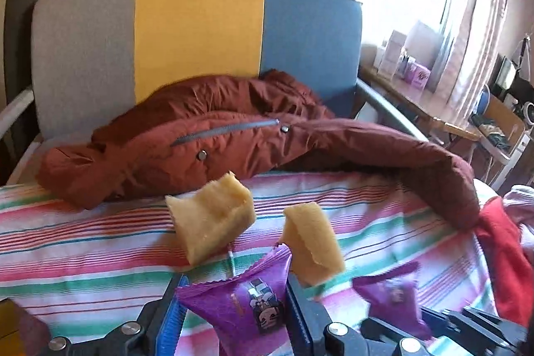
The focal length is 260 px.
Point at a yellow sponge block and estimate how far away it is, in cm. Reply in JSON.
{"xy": [210, 219], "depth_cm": 21.3}
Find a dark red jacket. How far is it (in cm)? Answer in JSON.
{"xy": [201, 129], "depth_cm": 25.9}
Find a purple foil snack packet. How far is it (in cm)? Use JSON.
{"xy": [244, 310], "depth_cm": 10.2}
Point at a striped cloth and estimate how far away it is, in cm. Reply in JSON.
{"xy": [86, 271], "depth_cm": 21.2}
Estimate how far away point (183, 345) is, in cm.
18.9
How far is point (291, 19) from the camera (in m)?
0.593
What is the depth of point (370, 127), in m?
0.307
